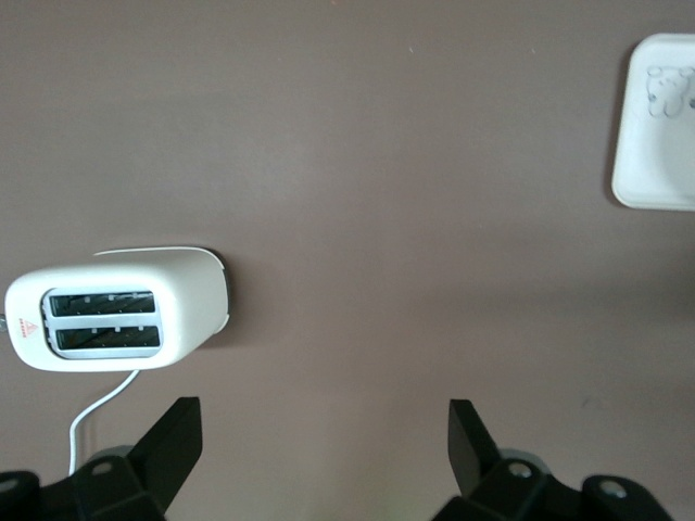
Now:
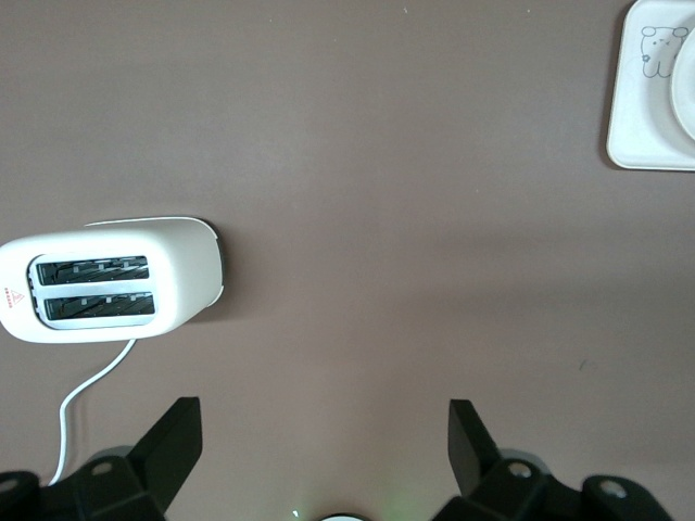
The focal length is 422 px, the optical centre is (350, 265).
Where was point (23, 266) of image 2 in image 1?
[37, 298]
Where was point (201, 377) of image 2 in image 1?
[206, 401]
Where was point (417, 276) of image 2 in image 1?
[419, 308]
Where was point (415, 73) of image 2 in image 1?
[419, 110]
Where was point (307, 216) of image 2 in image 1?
[312, 248]
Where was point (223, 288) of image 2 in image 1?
[228, 316]
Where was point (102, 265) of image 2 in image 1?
[112, 296]
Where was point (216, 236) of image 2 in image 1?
[223, 266]
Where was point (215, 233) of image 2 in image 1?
[222, 263]
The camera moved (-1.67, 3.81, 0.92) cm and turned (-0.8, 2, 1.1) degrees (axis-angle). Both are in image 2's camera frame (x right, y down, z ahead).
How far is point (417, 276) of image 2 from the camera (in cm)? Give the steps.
In image 1: (419, 308)
Lens distortion: small
Without the rotation = (419, 308) rotated by (0.8, -2, -1.1) degrees = (405, 301)
Shift in y = 301 - 276 = 25 px
Pixels from centre = 301 - 265 = 36 px
Depth = (focal length * move down - pixels from centre * move ahead) / shift = (422 * 3.81 - 36 * 0.92) / 25 = (1607.82 - 33.12) / 25 = 1574.7 / 25 = 63.0 cm
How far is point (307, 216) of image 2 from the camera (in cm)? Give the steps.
In image 1: (312, 248)
Lens distortion: small
Without the rotation = (312, 248) rotated by (0.8, -2, -1.1) degrees = (297, 243)
Shift in y = 243 - 216 = 27 px
Pixels from centre = 243 - 265 = -22 px
Depth = (focal length * move down - pixels from centre * move ahead) / shift = (422 * 3.81 - (-22) * 0.92) / 27 = (1607.82 - (-20.24)) / 27 = 1628.06 / 27 = 60.3 cm
